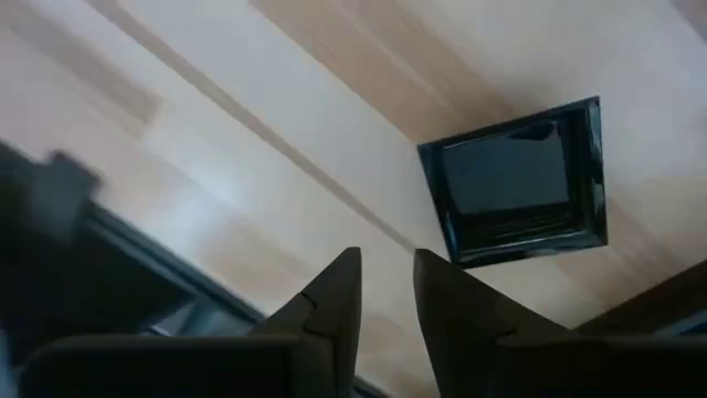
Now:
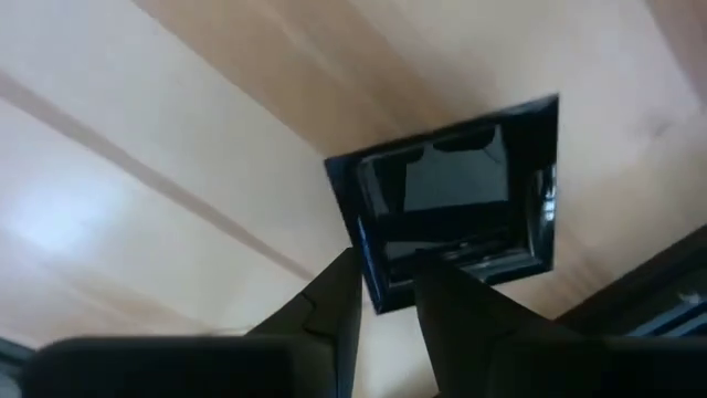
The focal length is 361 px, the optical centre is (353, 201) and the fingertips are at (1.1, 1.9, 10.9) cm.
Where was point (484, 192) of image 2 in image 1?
[546, 179]
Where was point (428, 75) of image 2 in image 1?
[494, 84]
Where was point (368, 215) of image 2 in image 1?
[448, 189]
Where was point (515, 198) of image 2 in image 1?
[572, 183]
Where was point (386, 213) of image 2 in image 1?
[464, 191]
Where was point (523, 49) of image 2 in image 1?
[570, 63]
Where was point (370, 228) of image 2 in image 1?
[450, 199]
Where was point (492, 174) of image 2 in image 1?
[552, 162]
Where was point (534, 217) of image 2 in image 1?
[588, 198]
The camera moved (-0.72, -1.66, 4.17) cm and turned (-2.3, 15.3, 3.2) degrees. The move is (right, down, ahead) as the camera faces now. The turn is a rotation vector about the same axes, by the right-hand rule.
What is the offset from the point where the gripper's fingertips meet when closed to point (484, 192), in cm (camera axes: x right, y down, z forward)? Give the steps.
In image 1: (546, 179)
Lens distortion: small
Without the rotation = (546, 179) rotated by (2.3, -15.3, -3.2) degrees = (434, 160)
Disparity in x = 434 − 484 = -50 px
Pixels from centre = 434 − 353 = 81 px
Depth = (focal length × move right − pixels from centre × move ahead) ÷ disparity = (361 × (-0.72) − 81 × 4.17) ÷ (-50) = (-259.92 − 337.77) ÷ (-50) = -597.69 ÷ (-50) = 12.0 cm
Right of the camera = (x − centre x) × depth ÷ focal length = (484 − 353) × 12.0 ÷ 361 = 4.4 cm
Down from the camera = (y − centre y) × depth ÷ focal length = (192 − 201) × 12.0 ÷ 361 = -0.3 cm
From the fingertips = (right, down, depth) − fingertips = (4.4, -0.3, 12.0) − (1.1, 1.9, 10.9) = (3.3, -2.2, 1.1) cm
If I closed now, would that point be between the fingertips? no
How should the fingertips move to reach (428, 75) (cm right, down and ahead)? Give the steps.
In image 1: (494, 84)
Lens distortion: small
Without the rotation = (494, 84) rotated by (2.3, -15.3, -3.2) degrees = (386, 71)
Disparity in x = 386 − 428 = -42 px
Pixels from centre = 386 − 353 = 33 px
Depth = (focal length × move right − pixels from centre × move ahead) ÷ disparity = (361 × (-0.72) − 33 × 4.17) ÷ (-42) = (-259.92 − 137.61) ÷ (-42) = -397.53 ÷ (-42) = 9.5 cm
Right of the camera = (x − centre x) × depth ÷ focal length = (428 − 353) × 9.5 ÷ 361 = 2.0 cm
Down from the camera = (y − centre y) × depth ÷ focal length = (75 − 201) × 9.5 ÷ 361 = -3.3 cm
From the fingertips = (right, down, depth) − fingertips = (2.0, -3.3, 9.5) − (1.1, 1.9, 10.9) = (0.9, -5.2, -1.4) cm
If I closed now, would that point be between the fingertips? no
